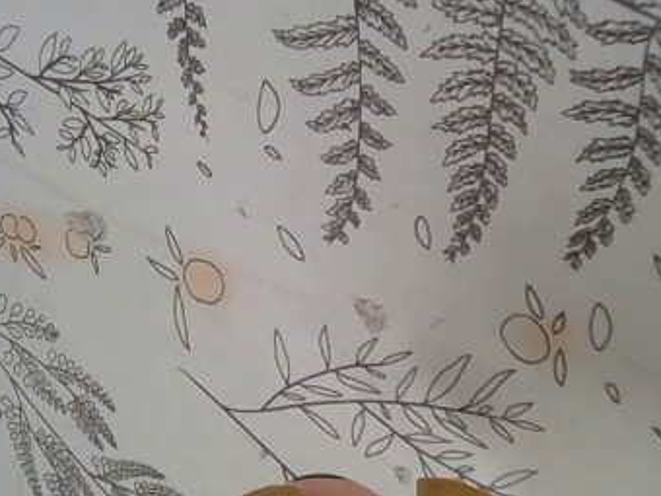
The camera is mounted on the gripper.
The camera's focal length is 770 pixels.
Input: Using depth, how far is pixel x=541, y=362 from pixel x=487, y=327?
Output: 0.4 inches
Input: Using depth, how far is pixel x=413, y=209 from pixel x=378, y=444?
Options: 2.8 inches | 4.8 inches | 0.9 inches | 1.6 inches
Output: 1.6 inches
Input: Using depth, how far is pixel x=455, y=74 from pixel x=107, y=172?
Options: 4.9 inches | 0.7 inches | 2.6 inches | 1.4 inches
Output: 2.6 inches
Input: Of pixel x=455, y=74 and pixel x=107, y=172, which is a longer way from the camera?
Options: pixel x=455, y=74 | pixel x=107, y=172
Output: pixel x=107, y=172
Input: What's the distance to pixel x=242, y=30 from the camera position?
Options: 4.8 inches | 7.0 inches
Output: 4.8 inches
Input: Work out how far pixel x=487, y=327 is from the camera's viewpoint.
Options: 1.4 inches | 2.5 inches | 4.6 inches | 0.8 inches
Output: 4.6 inches
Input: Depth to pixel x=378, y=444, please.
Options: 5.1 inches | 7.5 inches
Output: 5.1 inches
